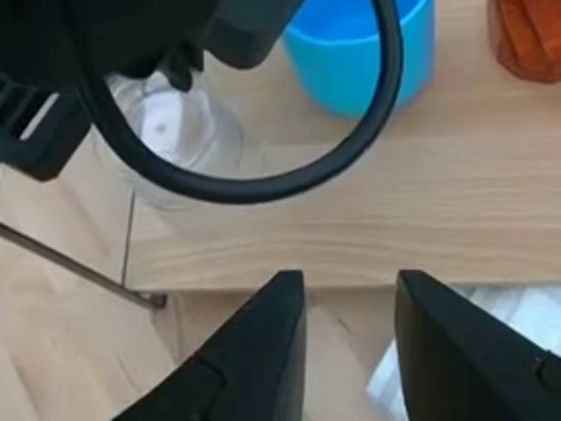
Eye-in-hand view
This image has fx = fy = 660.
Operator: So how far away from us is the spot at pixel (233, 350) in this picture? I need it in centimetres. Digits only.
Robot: 7.6
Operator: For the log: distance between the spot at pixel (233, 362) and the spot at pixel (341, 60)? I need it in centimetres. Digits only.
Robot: 26.8
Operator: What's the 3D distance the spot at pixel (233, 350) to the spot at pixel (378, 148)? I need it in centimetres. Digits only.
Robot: 32.2
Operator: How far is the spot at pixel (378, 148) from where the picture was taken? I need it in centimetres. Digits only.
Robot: 38.7
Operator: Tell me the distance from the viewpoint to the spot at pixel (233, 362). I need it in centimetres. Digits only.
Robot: 7.3
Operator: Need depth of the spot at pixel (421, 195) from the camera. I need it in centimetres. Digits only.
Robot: 37.3
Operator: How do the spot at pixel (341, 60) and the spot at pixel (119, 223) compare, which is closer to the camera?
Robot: spot at pixel (341, 60)
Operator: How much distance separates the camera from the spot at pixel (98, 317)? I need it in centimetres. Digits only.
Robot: 44.0
